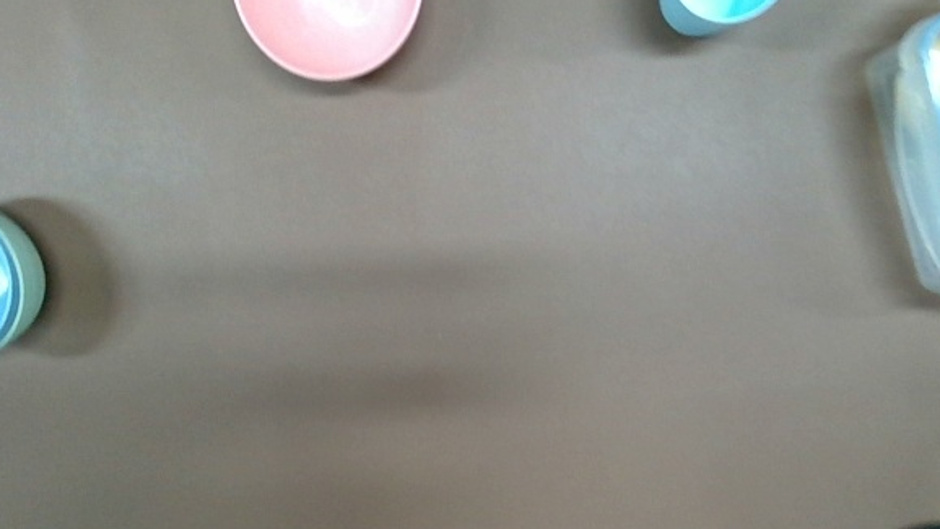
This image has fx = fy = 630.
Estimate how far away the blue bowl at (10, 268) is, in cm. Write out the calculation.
Real size ~ 9.9 cm
Edges: (10, 220), (10, 342)
Size in the image = 342 - 220 = 122 px
Depth = focal length * real size / size in the image = 630 * 9.9 / 122 = 51.1 cm
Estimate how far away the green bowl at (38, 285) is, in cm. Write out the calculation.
Real size ~ 10.0 cm
Edges: (10, 218), (10, 342)
Size in the image = 342 - 218 = 124 px
Depth = focal length * real size / size in the image = 630 * 10.0 / 124 = 50.8 cm
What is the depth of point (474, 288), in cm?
51.5
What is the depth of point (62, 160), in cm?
51.8
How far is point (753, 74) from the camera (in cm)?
47.0
